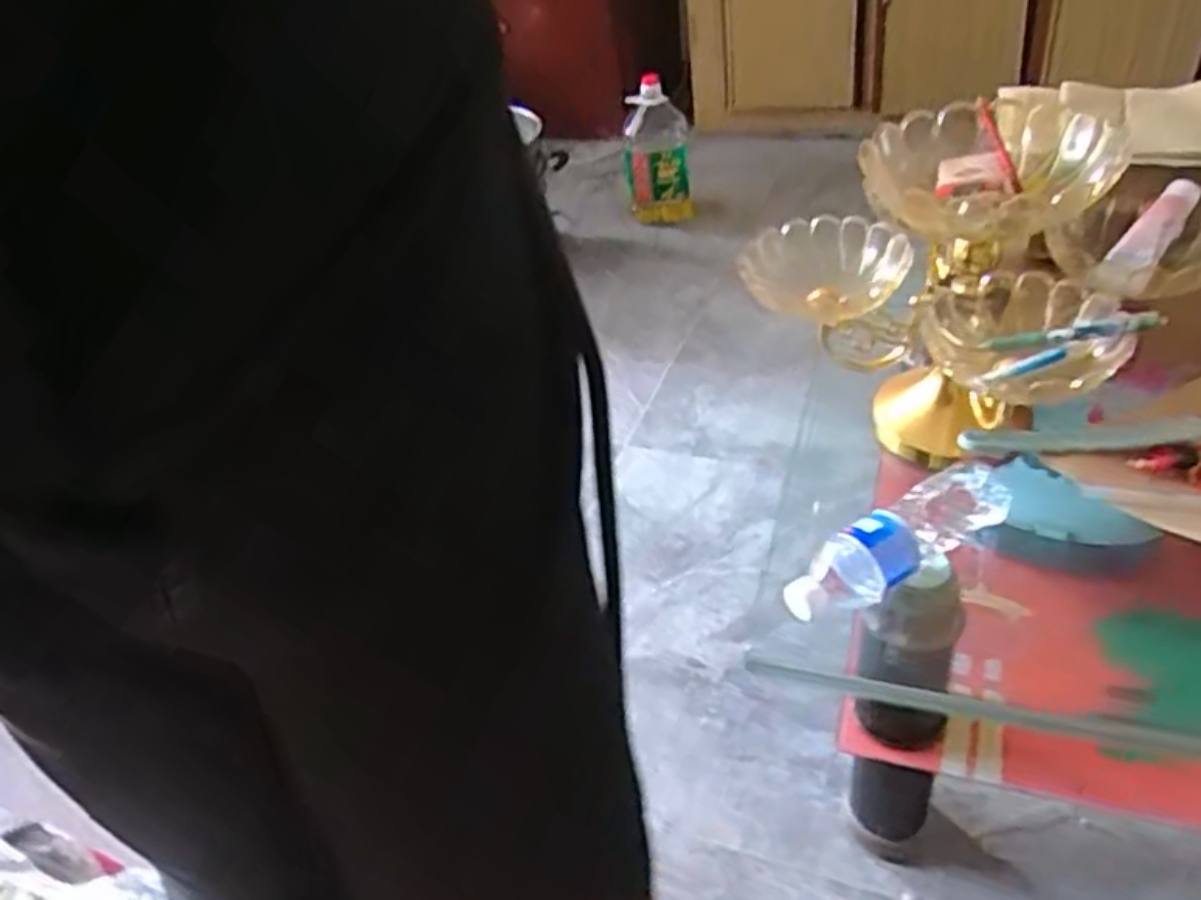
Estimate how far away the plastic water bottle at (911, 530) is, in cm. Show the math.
Edges: (789, 613), (996, 476)
Actual size ≈ 21.2 cm
Size in pixels = √((996 − 789)² + (613 − 476)²) = 248 px
Focal length ≈ 910 px
Distance = focal length × actual size / size in pixels = 910 × 21.2 / 248 = 77.8 cm
